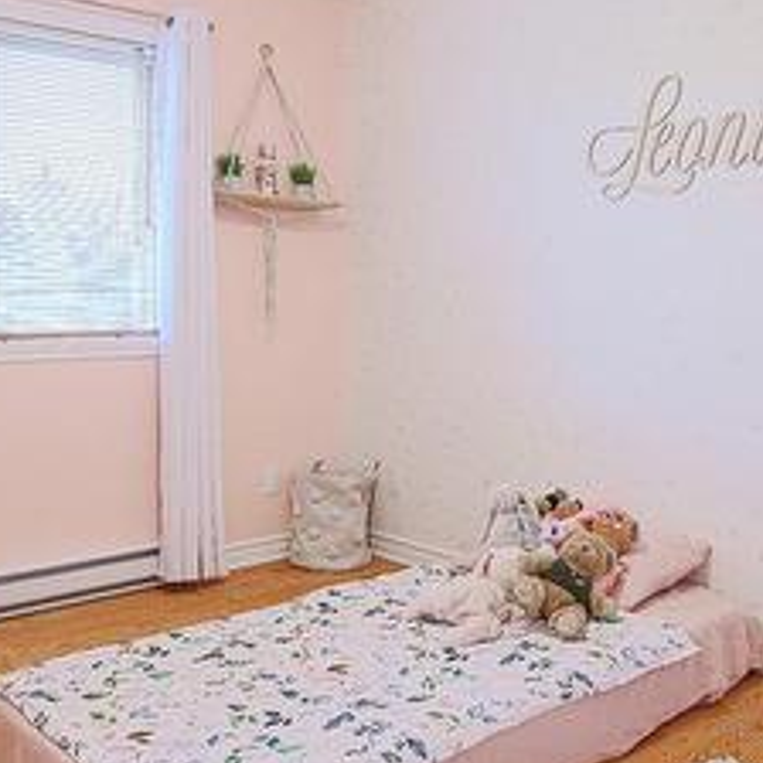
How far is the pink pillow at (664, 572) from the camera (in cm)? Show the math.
Edge pixels: (616, 598), (711, 545)
True span ≈ 32.9 cm
Span in pixels = sqrt((711 - 616)^2 + (598 - 545)^2) = 109 px
Focal length ≈ 970 px
Depth = focal length * true span / span in pixels = 970 * 32.9 / 109 = 292.8 cm
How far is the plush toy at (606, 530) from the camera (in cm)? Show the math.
Edge pixels: (582, 510), (635, 550)
True span ≈ 20.5 cm
Span in pixels = sqrt((635 - 582)^2 + (550 - 510)^2) = 66 px
Depth = focal length * true span / span in pixels = 970 * 20.5 / 66 = 301.3 cm
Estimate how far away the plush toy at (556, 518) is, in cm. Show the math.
Edge pixels: (554, 488), (554, 541)
True span ≈ 17.2 cm
Span in pixels = 541 - 488 = 53 px
Depth = focal length * true span / span in pixels = 970 * 17.2 / 53 = 314.8 cm
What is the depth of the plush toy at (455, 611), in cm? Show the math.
Edge pixels: (408, 610), (516, 610)
True span ≈ 30.0 cm
Span in pixels = 516 - 408 = 108 px
Depth = focal length * true span / span in pixels = 970 * 30.0 / 108 = 269.4 cm
